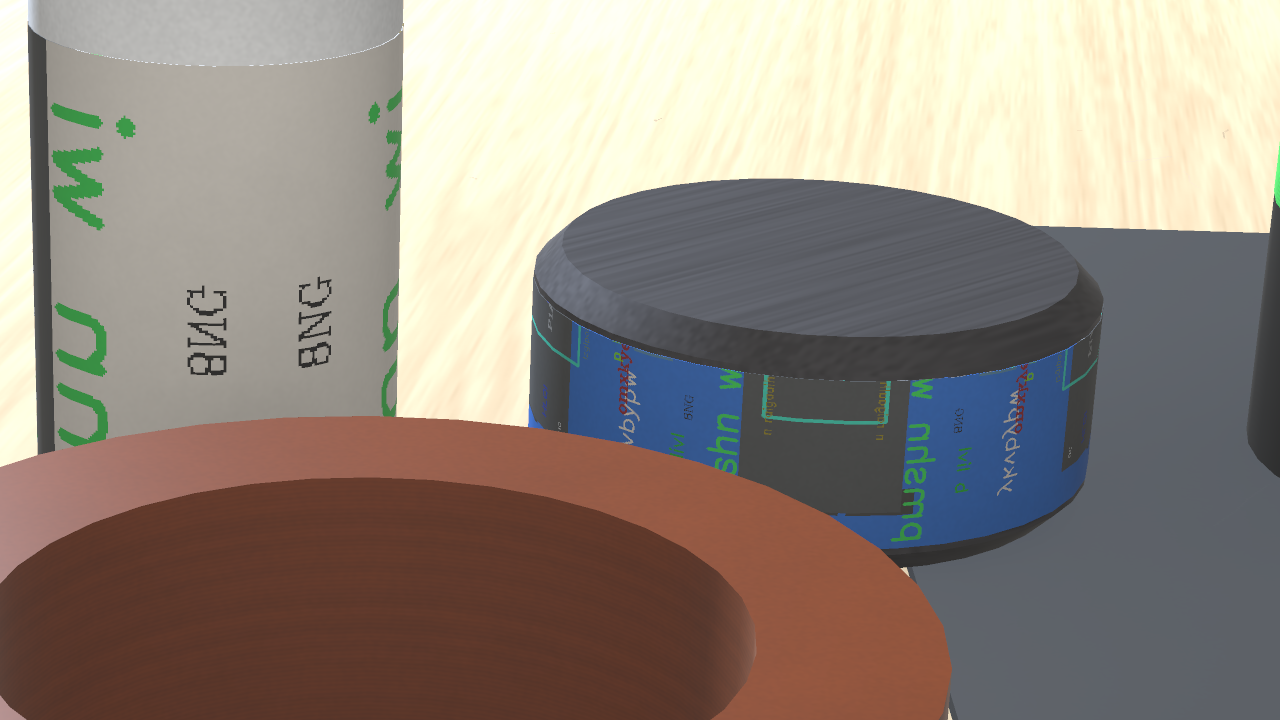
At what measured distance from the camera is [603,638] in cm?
33.5

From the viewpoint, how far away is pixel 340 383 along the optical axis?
0.372 metres

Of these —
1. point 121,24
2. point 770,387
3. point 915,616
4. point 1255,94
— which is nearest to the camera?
point 915,616

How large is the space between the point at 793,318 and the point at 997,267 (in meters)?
0.042

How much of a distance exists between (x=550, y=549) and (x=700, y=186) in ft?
0.527

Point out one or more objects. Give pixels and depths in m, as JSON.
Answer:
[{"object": "can", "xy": [830, 352], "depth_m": 0.421}]

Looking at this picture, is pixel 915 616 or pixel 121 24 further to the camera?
pixel 121 24

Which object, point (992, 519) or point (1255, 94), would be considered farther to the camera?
point (1255, 94)

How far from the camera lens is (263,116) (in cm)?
35.5

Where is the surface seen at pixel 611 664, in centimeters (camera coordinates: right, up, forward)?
(-0.3, -3.3, 33.5)

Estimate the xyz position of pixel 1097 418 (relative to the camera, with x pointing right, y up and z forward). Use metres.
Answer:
(0.074, -0.009, 0.497)

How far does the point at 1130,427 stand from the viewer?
493mm

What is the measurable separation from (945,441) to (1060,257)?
0.048 metres

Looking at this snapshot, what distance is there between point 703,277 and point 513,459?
0.345 feet

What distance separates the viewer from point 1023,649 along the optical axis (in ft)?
1.350

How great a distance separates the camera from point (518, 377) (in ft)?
1.671

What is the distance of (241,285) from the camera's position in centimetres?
36.1

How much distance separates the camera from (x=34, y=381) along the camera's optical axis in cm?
49.7
